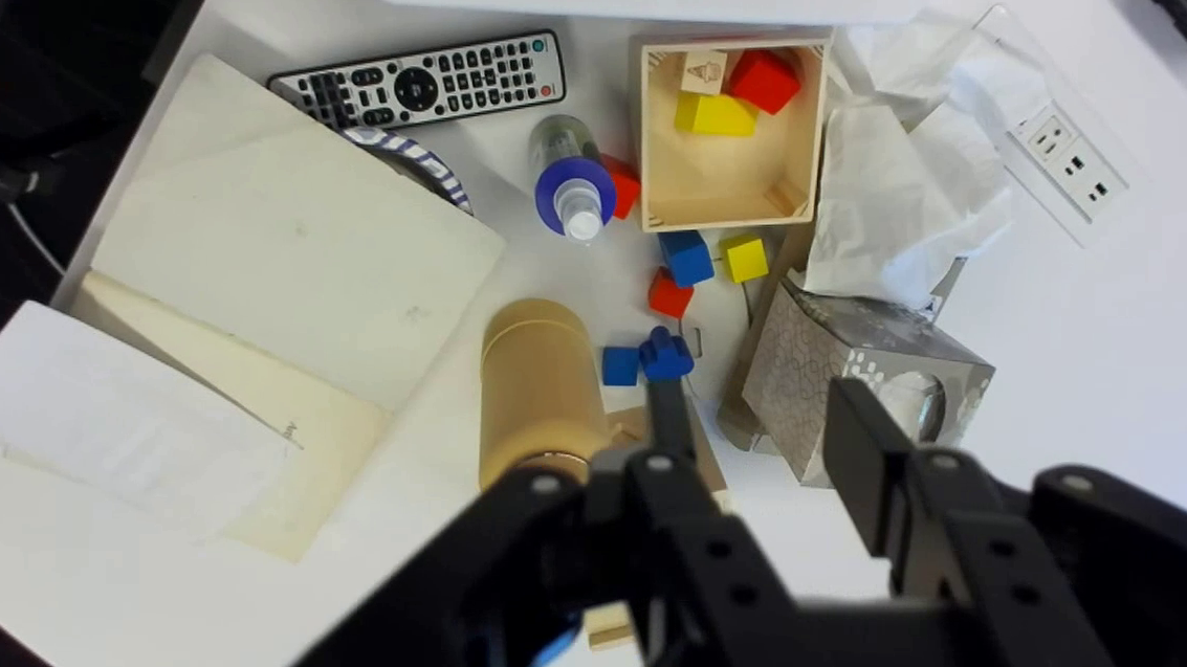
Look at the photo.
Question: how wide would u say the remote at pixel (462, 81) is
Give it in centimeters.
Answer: Just about 4.7 centimeters.

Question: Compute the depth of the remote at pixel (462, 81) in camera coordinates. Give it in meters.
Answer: Estimated at 0.550 meters.

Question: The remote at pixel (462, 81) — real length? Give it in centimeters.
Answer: 18.8 centimeters.

